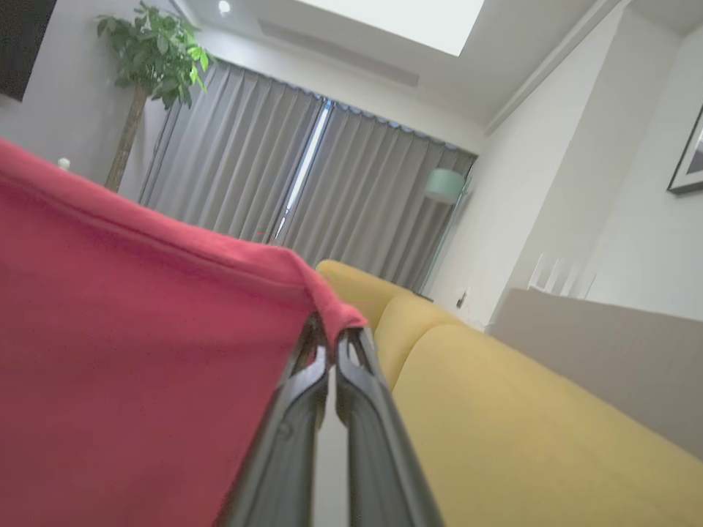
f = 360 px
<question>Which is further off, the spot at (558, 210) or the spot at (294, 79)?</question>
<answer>Farther: the spot at (294, 79)</answer>
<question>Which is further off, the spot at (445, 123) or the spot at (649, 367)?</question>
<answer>Farther: the spot at (445, 123)</answer>
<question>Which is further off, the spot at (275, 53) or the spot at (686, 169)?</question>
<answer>Farther: the spot at (275, 53)</answer>
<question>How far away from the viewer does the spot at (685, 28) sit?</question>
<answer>Roughly 1.53 m.</answer>
